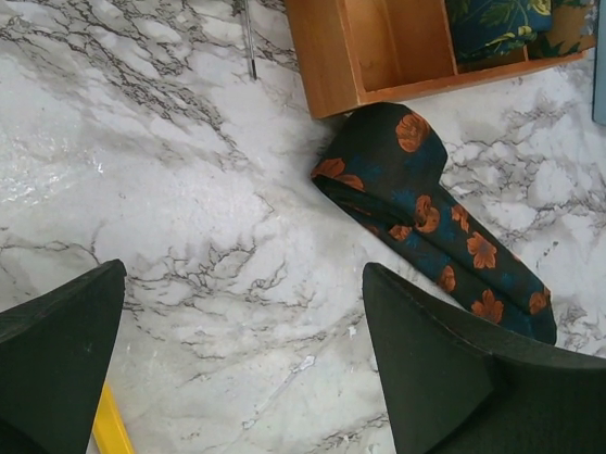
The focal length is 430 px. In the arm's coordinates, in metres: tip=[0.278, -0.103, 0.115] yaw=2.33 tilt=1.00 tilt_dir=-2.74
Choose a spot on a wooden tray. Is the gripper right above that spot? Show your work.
Wooden tray: pixel (365, 11)
Going straight down, the gripper lands at: (163, 257)
Offset right in the picture ≈ 0.141 m
Offset up in the picture ≈ 0.171 m
Picture right, in the arm's axes = (cos(yaw), sin(yaw)) = (cos(2.33), sin(2.33)) = (-0.688, 0.725)
Picture up, in the arm's axes = (-sin(yaw), cos(yaw)) = (-0.725, -0.688)
Move = offset right × picture right + offset up × picture up = 0.141 × (-0.688, 0.725) + 0.171 × (-0.725, -0.688) = (-0.221, -0.015) m
New position = tip + move = (0.278, -0.103) + (-0.221, -0.015) = (0.057, -0.118) m
Distance to move = √((-0.221)² + (-0.015)²) = 0.222 m
Lined up (within 0.02 m)? 0.222 ≥ 0.02, so no
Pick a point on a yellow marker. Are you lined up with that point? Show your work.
Yellow marker: pixel (110, 432)
Going straight down, the gripper lands at: (163, 257)
Offset right in the picture ≈ -0.029 m
Offset up in the picture ≈ -0.090 m
Picture right, in the arm's axes = (cos(yaw), sin(yaw)) = (cos(2.33), sin(2.33)) = (-0.688, 0.725)
Picture up, in the arm's axes = (-sin(yaw), cos(yaw)) = (-0.725, -0.688)
Move = offset right × picture right + offset up × picture up = -0.029 × (-0.688, 0.725) + (-0.090) × (-0.725, -0.688) = (0.085, 0.041) m
New position = tip + move = (0.278, -0.103) + (0.085, 0.041) = (0.363, -0.062) m
Distance to move = √(0.085² + 0.041²) = 0.094 m
Lined up (within 0.02 m)? 0.094 ≥ 0.02, so no
